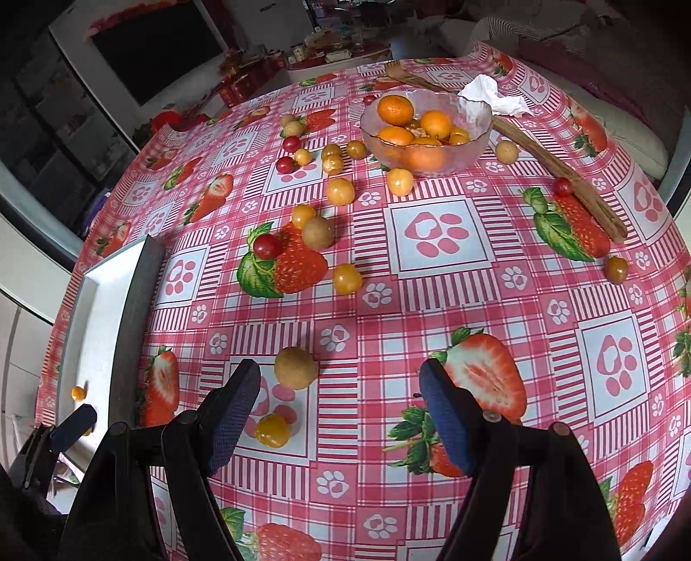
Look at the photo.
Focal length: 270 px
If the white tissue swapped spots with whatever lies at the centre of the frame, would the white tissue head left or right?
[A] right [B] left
[B]

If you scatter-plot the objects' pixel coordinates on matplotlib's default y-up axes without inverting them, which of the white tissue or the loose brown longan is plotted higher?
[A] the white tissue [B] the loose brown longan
[B]

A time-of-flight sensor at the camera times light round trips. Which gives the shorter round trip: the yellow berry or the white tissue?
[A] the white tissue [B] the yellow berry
[B]

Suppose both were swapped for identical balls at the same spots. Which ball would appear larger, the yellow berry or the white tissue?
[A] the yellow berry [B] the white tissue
[A]

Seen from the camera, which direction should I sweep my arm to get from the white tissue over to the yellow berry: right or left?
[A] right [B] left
[B]

